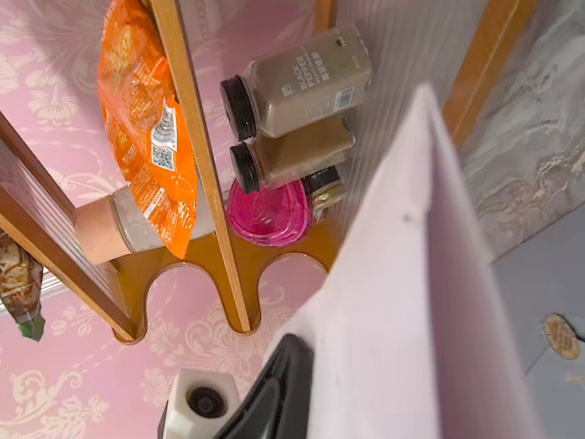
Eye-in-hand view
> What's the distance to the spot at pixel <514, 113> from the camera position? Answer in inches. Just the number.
10.4
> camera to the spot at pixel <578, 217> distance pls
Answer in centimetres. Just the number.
24.0
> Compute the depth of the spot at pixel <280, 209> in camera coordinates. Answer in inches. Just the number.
19.3
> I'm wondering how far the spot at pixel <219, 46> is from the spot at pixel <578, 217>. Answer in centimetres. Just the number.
38.7
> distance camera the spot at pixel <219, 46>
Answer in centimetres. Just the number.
51.7
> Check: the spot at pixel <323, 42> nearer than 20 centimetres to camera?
No
